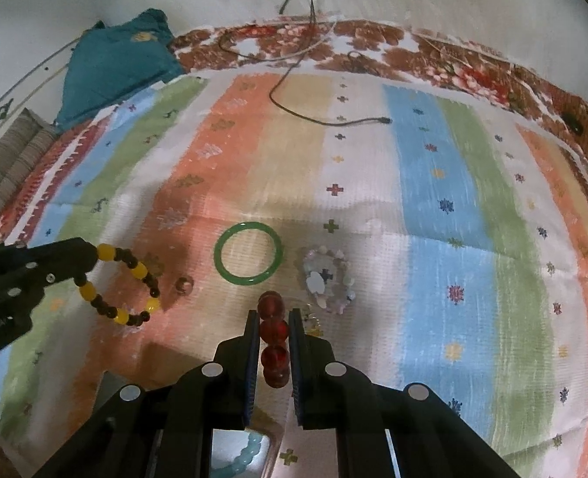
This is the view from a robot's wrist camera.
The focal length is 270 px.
Operator: Could you estimate how far the surface at <258, 402> is from the camera? Use mm. Number only.
Robot: 195
Operator: Need depth of the surface at <55, 295> from the camera. Use mm. Number only.
Robot: 248
Operator: Say the depth of the surface at <295, 330>. Use mm. Number only.
Robot: 101
Operator: Distance, the surface at <69, 368> to the surface at <497, 261>? Use mm. Number only.
Robot: 509
Operator: In this picture, how far from the camera is the surface at <497, 261>? Use mm. Number only.
Robot: 248
Operator: Along the viewing direction, how far away is the surface at <457, 272>? Use mm. Number only.
Robot: 244
